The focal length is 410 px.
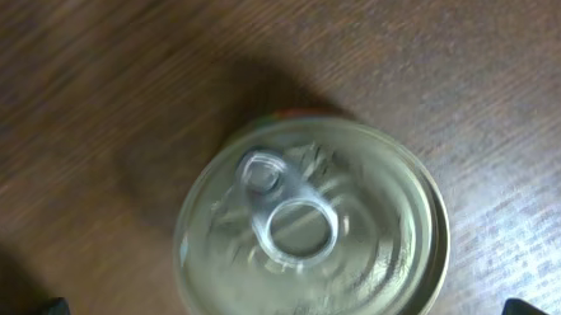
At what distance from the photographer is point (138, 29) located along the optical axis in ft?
0.425

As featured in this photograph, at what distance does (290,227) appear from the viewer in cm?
11.2

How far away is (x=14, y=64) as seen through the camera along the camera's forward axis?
0.431 feet

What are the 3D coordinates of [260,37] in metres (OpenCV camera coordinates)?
(-0.006, -0.038, 0.131)

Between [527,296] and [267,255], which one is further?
[527,296]

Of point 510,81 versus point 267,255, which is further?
point 510,81

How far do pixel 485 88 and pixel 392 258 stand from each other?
67 millimetres

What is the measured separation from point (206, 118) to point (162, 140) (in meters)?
0.017

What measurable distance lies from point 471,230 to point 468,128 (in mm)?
38

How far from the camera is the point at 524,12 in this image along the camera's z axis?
0.131 meters

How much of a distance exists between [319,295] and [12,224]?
10.9 cm

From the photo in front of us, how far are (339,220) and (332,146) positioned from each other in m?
0.021

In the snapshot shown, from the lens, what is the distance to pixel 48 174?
0.460 feet

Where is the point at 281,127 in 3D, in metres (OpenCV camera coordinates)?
(0.000, -0.007, 0.104)

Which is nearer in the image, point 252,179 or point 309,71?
point 252,179

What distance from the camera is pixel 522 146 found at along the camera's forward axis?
0.141 meters

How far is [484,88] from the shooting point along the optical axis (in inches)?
5.37

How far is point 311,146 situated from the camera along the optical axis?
105 millimetres

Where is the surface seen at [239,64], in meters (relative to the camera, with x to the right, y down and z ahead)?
(-0.013, -0.030, 0.133)

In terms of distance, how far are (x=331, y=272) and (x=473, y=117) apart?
0.238 ft

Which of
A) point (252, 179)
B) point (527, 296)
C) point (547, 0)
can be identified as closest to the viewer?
point (252, 179)

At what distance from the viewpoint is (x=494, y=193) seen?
0.477ft

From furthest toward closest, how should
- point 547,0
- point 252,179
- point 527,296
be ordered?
1. point 527,296
2. point 547,0
3. point 252,179
